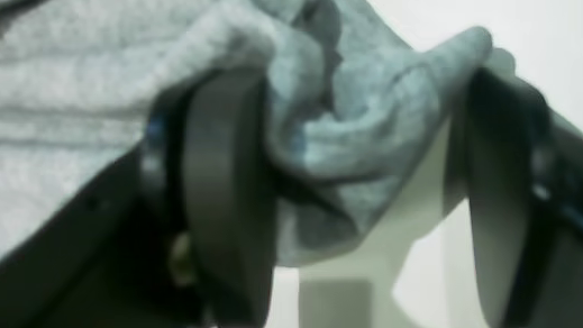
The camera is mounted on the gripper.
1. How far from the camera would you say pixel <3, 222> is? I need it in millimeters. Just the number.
155
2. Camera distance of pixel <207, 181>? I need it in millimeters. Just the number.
85
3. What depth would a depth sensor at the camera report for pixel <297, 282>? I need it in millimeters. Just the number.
155
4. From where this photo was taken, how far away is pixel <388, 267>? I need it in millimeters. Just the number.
143
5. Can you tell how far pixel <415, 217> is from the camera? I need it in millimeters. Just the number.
139
